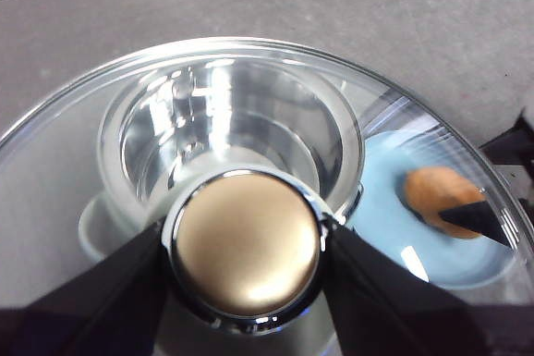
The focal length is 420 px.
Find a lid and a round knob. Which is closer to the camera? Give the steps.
Lid: pixel (13, 243), depth ≈ 44.3 cm
Round knob: pixel (249, 239), depth ≈ 10.5 cm
Depths: 10.5 < 44.3
Answer: round knob
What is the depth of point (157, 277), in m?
0.108
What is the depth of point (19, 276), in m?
0.422
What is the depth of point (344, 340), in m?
0.105
